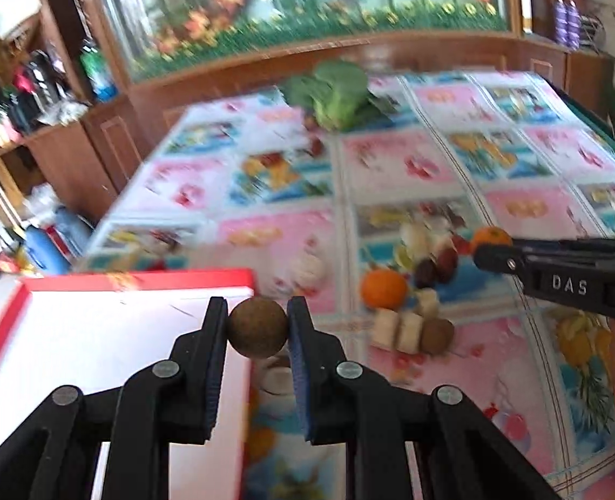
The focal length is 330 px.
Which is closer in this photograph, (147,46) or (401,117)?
(401,117)

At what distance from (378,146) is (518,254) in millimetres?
286

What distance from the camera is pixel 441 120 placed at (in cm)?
44.7

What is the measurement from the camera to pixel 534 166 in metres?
0.336

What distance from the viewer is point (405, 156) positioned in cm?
38.6

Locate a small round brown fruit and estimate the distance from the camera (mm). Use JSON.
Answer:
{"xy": [258, 328], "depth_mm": 112}

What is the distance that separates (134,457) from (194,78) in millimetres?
1374

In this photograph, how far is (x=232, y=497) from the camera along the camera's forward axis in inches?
5.97

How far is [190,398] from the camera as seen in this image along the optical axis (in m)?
0.075

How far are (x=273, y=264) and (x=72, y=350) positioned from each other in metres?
0.198

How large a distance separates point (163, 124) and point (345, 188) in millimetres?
1241

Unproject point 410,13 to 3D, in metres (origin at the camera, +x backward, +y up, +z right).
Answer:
(-1.048, 0.925, 0.461)

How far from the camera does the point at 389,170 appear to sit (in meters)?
0.369

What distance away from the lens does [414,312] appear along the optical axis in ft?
0.726

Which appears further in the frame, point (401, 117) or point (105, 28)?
point (105, 28)

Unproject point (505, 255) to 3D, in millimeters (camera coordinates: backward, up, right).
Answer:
(-176, -6, 121)

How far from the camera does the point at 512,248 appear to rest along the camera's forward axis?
17.4 centimetres

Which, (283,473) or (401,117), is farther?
(401,117)
